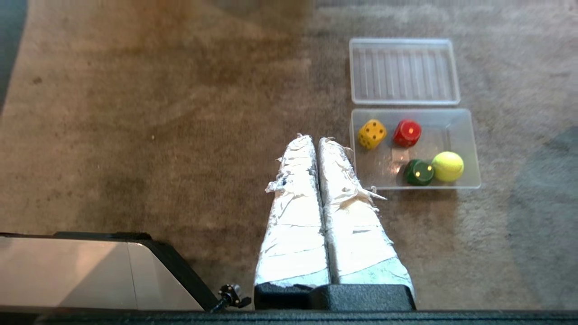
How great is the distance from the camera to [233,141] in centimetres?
72.0

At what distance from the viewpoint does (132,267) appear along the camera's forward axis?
1.361ft

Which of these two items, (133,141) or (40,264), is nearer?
(40,264)

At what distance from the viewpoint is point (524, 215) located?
0.68 m

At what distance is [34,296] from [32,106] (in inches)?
22.44

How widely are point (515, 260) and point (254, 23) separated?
2.861 ft

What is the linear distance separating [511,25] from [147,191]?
1061mm

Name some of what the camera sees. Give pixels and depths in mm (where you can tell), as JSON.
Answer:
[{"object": "red die", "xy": [406, 132], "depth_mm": 665}, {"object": "flat ribbed lid", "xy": [403, 71], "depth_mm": 754}, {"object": "green die", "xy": [419, 172], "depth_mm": 643}, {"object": "clear box", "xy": [465, 122]}, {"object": "yellow die", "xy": [372, 134], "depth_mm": 660}, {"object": "tennis ball", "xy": [447, 165], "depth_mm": 644}]

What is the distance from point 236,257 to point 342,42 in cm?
61.2

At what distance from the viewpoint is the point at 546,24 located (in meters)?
0.80

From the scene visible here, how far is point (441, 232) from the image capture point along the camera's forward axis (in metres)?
0.67

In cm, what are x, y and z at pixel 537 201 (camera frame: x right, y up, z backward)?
(59.0, -8.3, -68.4)

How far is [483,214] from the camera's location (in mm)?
677

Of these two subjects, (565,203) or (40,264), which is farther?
(565,203)

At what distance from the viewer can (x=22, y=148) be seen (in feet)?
2.38

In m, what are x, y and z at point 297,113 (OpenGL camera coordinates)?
(0.020, 0.133, -0.735)

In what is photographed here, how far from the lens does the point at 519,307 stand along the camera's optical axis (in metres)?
0.62

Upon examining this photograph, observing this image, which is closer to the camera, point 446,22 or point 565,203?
point 565,203
